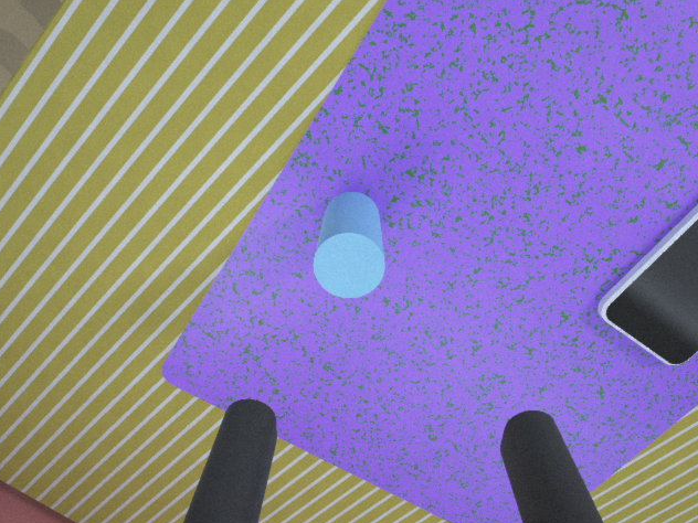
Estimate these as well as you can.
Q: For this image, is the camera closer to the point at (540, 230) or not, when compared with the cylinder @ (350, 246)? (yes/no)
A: No
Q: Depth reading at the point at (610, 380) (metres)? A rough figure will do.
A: 0.31
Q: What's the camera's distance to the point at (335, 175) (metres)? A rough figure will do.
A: 0.26
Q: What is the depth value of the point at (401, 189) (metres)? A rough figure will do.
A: 0.26
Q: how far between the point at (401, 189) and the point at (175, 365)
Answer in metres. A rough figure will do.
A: 0.19
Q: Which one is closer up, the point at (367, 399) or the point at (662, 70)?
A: point at (662, 70)
